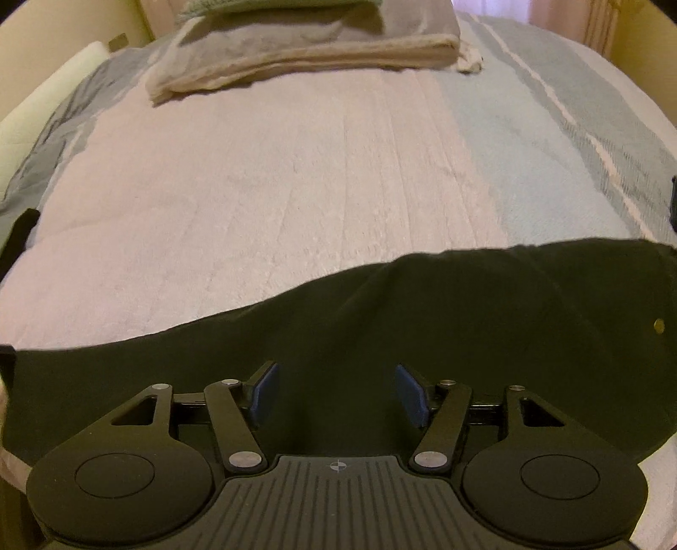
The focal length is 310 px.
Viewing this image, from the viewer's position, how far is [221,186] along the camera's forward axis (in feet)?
1.232

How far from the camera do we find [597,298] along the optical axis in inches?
7.80

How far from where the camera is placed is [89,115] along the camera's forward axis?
26.41 inches

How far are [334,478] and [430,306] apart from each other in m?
0.189

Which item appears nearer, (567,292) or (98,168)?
(567,292)

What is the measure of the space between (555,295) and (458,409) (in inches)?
7.91

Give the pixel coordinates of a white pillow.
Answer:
[50, 97]

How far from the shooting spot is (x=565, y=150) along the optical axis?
1.149ft

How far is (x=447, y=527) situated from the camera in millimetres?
39

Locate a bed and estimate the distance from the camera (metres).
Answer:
(275,190), 0.357 metres

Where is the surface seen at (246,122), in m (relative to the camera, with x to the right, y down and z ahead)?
(-0.134, -0.281, 0.454)

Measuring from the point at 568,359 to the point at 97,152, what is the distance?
0.874m

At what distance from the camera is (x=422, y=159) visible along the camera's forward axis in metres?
0.357

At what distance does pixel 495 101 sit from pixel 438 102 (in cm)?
11.4

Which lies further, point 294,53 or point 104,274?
point 294,53

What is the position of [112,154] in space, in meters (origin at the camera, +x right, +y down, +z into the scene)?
(-0.448, -0.288, 0.500)

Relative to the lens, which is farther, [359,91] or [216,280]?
[359,91]

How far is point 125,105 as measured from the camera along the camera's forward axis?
638 millimetres

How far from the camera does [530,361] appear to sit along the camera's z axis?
7.62 inches
